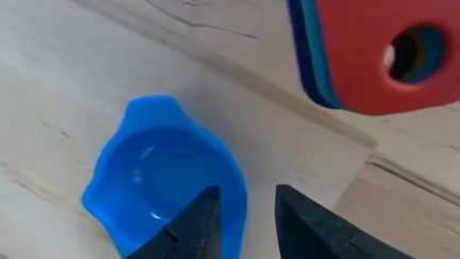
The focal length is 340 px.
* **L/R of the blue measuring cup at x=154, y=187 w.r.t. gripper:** left
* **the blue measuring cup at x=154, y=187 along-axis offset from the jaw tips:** 0.02 meters
